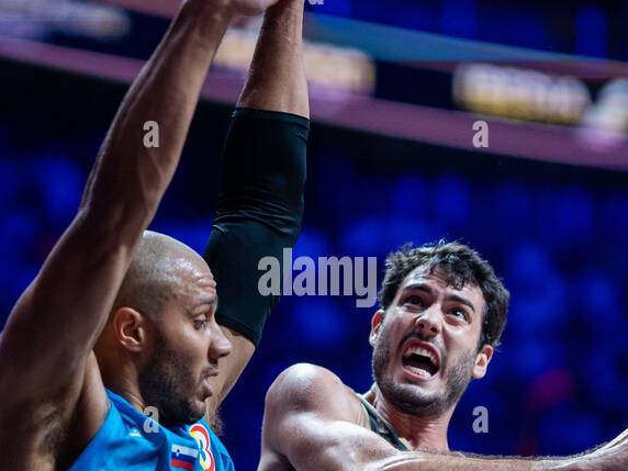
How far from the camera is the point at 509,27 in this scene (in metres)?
6.10

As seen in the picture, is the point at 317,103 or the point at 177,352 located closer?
the point at 177,352

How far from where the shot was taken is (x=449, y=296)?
13.0ft

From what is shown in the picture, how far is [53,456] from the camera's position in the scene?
2792 mm

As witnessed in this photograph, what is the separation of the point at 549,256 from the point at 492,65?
0.75 metres

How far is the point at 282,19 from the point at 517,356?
277 centimetres

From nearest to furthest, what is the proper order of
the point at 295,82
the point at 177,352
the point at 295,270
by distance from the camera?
the point at 177,352, the point at 295,82, the point at 295,270

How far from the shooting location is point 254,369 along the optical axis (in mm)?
6005

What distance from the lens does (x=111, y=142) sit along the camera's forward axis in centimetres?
262

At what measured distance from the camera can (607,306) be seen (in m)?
6.30

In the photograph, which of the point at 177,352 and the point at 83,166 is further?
the point at 83,166

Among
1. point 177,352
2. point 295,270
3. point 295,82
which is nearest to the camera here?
point 177,352

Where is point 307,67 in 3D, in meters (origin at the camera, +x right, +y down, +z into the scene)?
(-0.02, -0.62, 6.12)

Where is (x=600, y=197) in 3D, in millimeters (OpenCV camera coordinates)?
(1094, -146, 6263)

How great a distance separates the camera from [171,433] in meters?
3.05

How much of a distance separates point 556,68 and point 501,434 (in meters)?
1.38

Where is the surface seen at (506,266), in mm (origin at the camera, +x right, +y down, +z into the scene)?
(722, 115, 6115)

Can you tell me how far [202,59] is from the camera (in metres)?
2.65

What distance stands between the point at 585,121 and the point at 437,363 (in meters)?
2.55

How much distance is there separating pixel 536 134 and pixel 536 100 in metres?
0.13

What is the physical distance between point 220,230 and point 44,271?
1004 mm

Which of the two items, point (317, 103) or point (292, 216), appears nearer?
point (292, 216)

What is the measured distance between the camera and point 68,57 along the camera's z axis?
605cm
